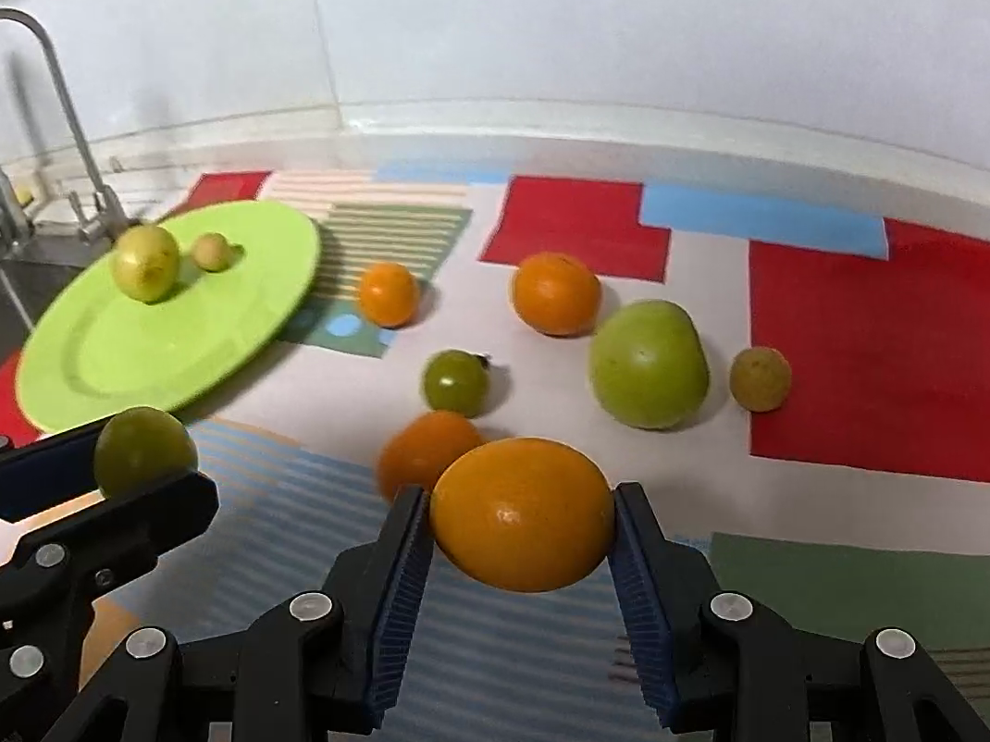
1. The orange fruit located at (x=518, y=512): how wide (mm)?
36 mm, roughly.
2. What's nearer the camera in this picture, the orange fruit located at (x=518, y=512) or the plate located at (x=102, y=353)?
Going with the orange fruit.
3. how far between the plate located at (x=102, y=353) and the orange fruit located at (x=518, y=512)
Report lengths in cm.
Roughly 31.9 cm.
